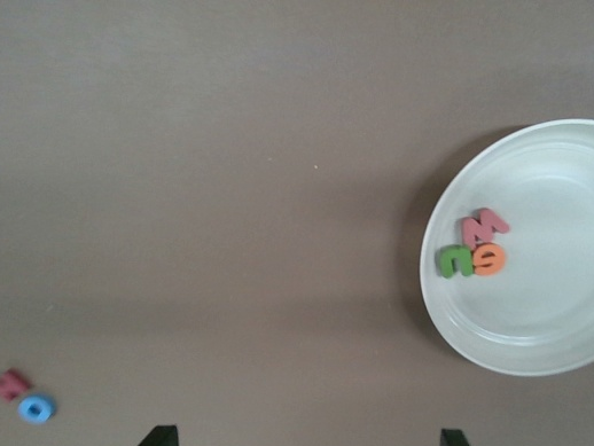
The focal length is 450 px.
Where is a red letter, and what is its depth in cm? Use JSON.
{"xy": [9, 383], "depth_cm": 36.7}
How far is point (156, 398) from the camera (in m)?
0.386
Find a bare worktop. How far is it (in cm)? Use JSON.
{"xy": [202, 172], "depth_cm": 32.2}
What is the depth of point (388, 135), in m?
0.318
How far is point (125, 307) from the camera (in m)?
0.356
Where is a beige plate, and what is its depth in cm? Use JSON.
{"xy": [592, 333], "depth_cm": 36.5}
